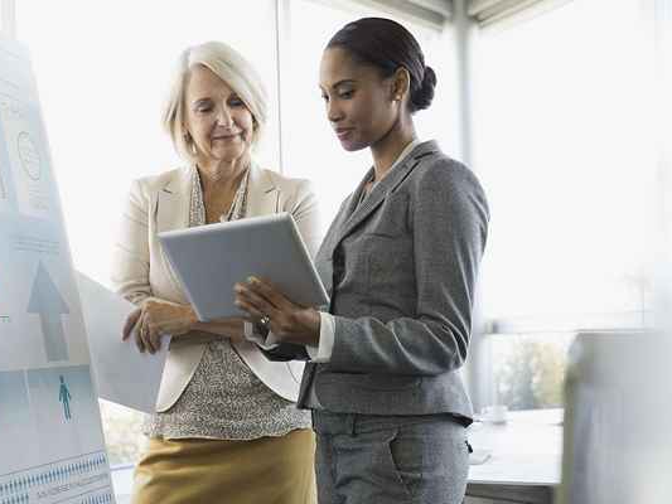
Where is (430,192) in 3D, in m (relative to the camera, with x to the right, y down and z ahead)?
(0.15, -0.10, 1.30)

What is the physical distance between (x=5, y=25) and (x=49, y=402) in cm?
177

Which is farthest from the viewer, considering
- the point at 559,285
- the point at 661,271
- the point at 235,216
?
the point at 559,285

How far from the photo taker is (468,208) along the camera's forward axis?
1.31 m

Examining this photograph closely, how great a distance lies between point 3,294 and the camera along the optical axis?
1.35m

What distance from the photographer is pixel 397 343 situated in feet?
4.04

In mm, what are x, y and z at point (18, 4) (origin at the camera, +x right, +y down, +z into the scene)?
(-1108, -864, 2782)

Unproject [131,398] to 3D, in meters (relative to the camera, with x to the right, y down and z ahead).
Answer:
(-0.41, 0.30, 1.62)

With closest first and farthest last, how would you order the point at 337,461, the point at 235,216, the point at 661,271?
the point at 661,271 < the point at 337,461 < the point at 235,216

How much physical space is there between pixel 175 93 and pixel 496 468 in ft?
3.91

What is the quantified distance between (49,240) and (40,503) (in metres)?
0.48

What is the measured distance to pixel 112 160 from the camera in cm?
303

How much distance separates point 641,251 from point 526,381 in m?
1.04

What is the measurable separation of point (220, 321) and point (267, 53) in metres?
2.29

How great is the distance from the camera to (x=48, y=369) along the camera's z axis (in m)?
1.43

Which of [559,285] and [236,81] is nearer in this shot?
[236,81]

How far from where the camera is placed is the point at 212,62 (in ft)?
5.99

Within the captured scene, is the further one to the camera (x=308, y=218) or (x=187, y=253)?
(x=308, y=218)

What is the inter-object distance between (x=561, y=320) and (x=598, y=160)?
2.62 ft

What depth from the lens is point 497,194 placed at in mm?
4366

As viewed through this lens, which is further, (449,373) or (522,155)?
(522,155)

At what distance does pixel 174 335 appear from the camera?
1.69 m

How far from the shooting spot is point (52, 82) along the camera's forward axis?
2.86m
